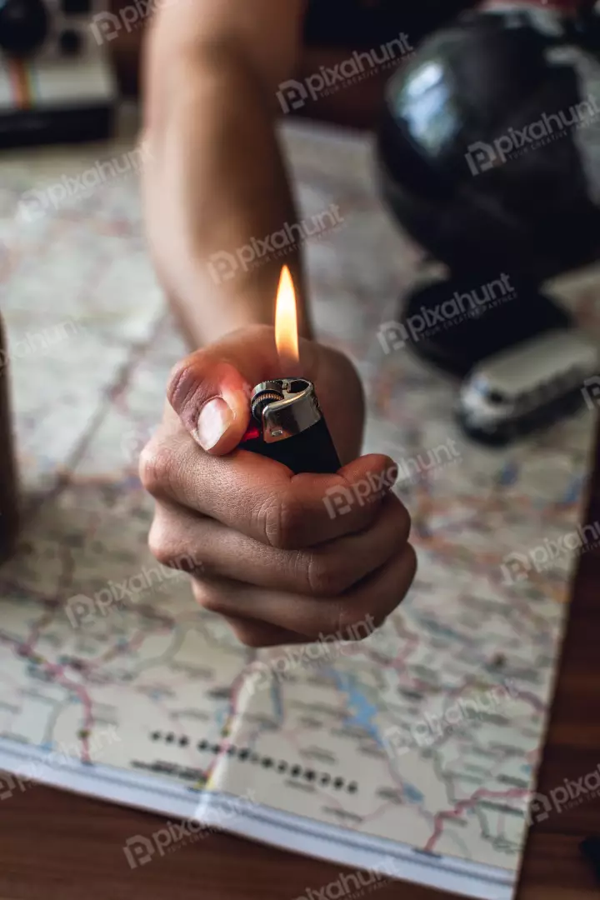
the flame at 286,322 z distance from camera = 44 centimetres
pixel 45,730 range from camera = 50 centimetres
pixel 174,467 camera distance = 46 centimetres
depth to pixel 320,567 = 45 centimetres
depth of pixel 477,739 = 52 centimetres
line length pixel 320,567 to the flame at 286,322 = 9 centimetres
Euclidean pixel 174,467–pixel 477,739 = 17 centimetres
